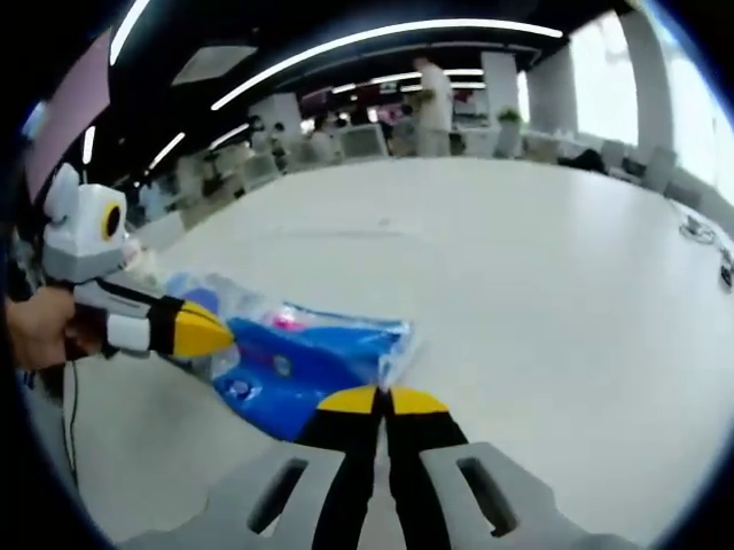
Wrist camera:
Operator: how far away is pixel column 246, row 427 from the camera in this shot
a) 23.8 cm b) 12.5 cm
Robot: b)
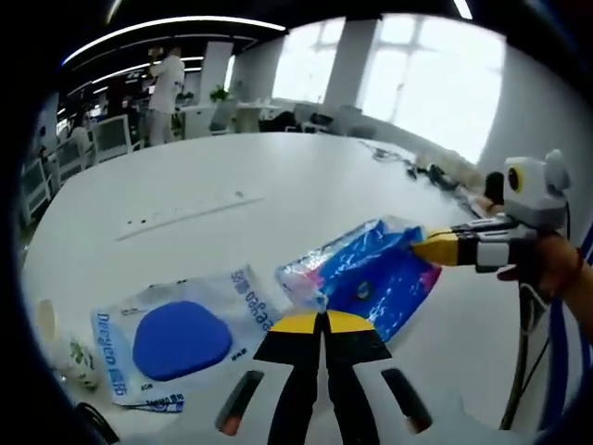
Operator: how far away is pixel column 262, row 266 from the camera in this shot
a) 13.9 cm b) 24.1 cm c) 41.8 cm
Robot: b)
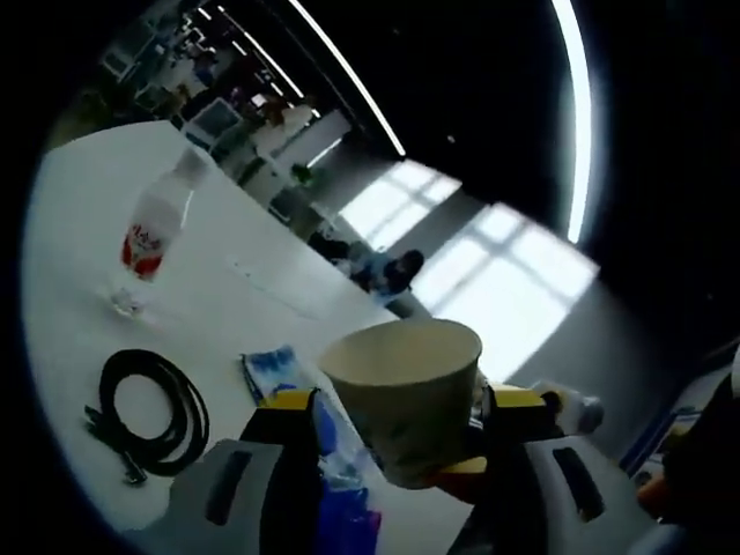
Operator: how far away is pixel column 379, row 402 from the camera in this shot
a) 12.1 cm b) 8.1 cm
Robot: b)
